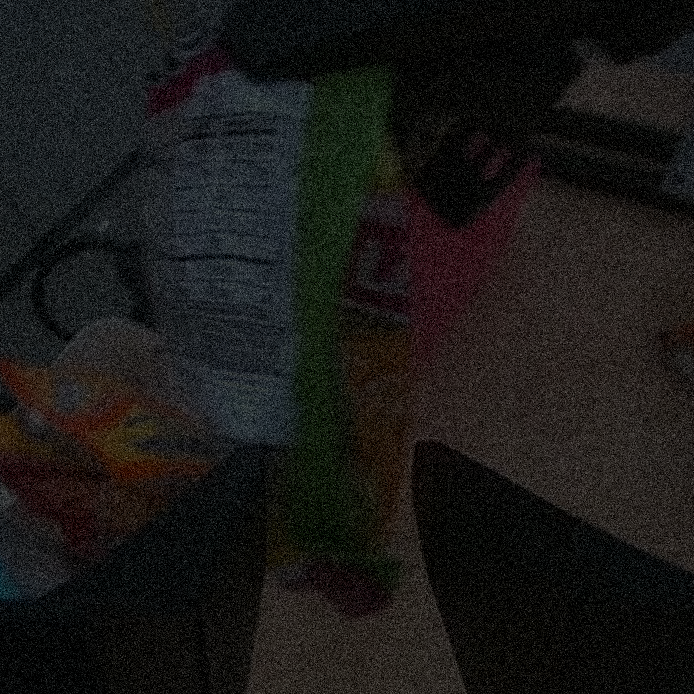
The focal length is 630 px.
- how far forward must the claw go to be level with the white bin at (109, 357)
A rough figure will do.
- 32 cm
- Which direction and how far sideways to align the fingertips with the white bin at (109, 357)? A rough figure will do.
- Left: 13 cm
